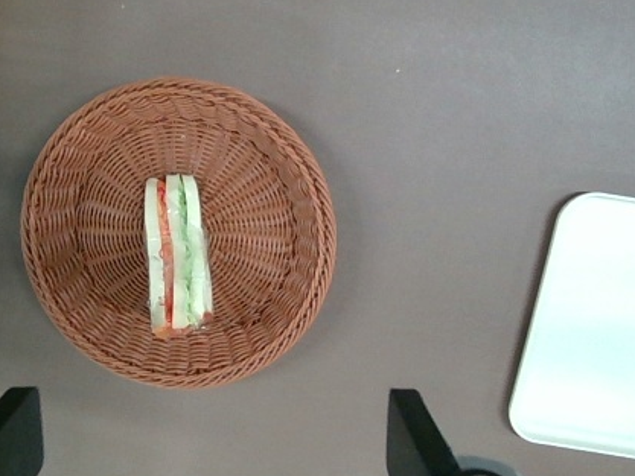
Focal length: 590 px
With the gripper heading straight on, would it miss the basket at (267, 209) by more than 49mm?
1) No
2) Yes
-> 1
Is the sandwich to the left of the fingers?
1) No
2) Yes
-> 2
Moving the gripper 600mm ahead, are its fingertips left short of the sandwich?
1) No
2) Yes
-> 1
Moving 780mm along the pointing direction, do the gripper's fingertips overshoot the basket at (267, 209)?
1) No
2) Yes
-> 2
